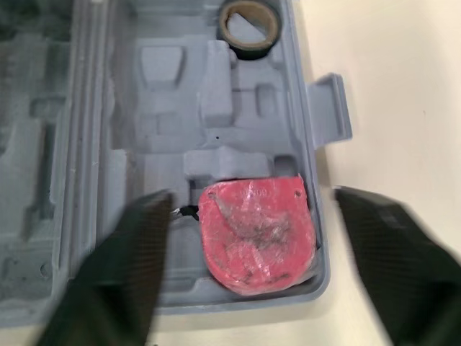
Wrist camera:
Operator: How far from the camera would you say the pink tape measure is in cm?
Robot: around 14.0 centimetres
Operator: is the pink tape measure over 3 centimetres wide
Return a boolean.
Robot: true
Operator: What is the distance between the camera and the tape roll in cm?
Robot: around 18.5 centimetres
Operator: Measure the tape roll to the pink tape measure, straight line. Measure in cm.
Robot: around 13.7 centimetres
